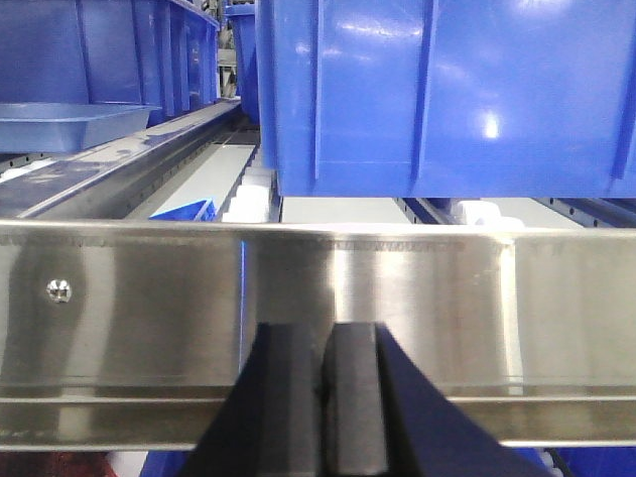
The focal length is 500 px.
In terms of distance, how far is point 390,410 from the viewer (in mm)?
83

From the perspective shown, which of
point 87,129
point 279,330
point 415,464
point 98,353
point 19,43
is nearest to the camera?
point 415,464

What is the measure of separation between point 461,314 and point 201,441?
15.4 cm

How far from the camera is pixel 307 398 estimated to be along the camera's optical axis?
0.084 meters

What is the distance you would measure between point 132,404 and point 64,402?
0.027 m

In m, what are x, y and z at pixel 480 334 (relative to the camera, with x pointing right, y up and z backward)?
(0.067, -0.040, -0.210)

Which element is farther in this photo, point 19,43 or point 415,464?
point 19,43

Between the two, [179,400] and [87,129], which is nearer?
[179,400]

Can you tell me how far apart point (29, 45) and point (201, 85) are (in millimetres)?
411

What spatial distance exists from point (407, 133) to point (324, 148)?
0.053 m

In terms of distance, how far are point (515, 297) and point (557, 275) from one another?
0.020 metres

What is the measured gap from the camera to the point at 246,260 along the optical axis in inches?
7.87

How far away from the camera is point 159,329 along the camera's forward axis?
200mm

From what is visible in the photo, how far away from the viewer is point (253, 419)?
80 mm

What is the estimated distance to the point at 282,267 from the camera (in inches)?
7.96

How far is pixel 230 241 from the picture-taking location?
0.198 m

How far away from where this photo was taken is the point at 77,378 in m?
0.203

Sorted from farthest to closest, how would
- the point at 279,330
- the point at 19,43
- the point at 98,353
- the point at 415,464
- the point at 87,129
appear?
the point at 19,43 > the point at 87,129 > the point at 98,353 > the point at 279,330 > the point at 415,464

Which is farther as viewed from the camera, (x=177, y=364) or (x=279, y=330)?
(x=177, y=364)

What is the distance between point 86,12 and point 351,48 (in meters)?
0.492

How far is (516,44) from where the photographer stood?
294mm

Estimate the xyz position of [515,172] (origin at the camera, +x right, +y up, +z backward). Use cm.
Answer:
(12.8, 4.3, -32.4)

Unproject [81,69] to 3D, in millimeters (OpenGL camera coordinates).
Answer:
(-307, 220, -649)
